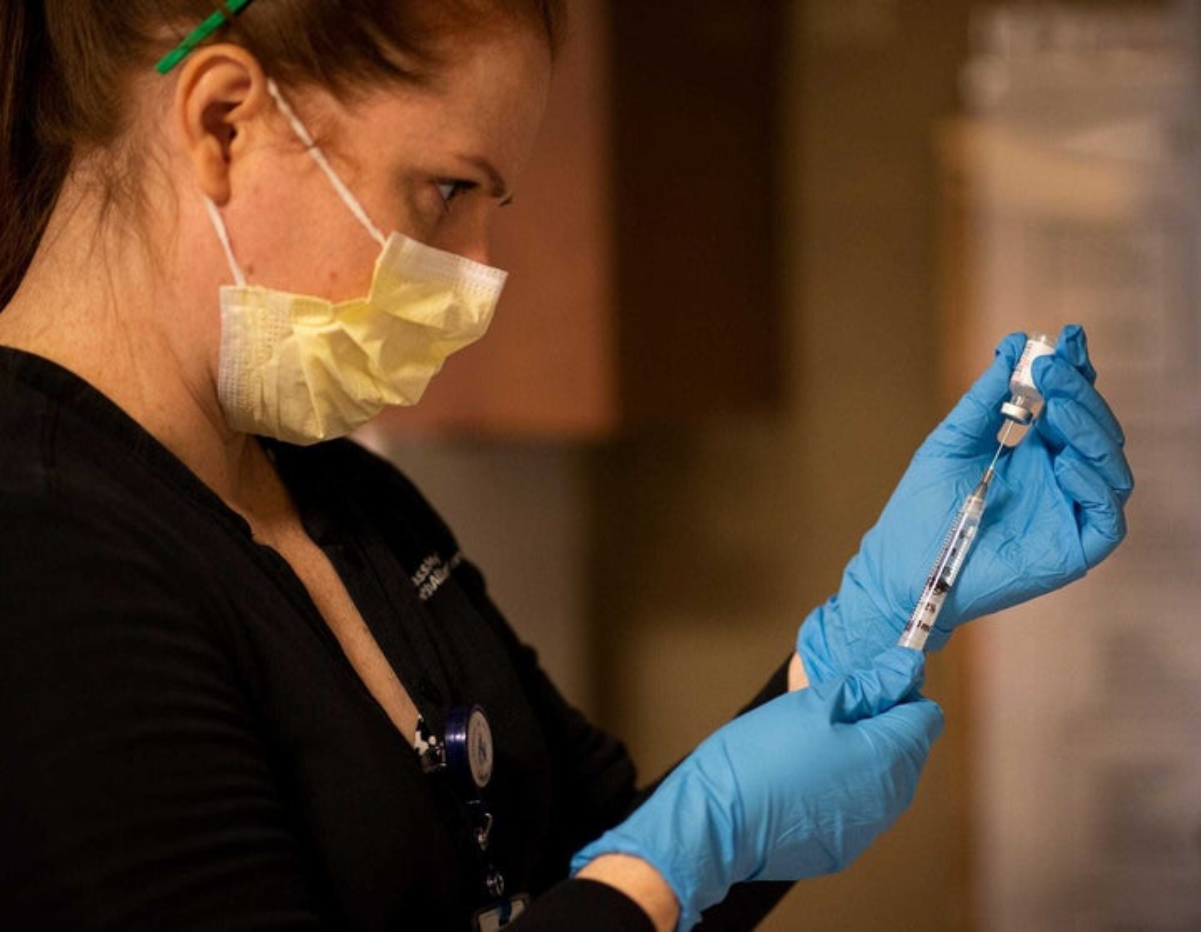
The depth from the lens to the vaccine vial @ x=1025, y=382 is 0.846 meters.
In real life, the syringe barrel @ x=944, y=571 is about 0.072 meters long.
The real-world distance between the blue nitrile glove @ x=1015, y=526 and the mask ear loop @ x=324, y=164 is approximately 0.316 meters.
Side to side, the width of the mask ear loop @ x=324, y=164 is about 0.004 meters.
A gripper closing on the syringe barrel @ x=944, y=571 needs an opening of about 0.011 meters.
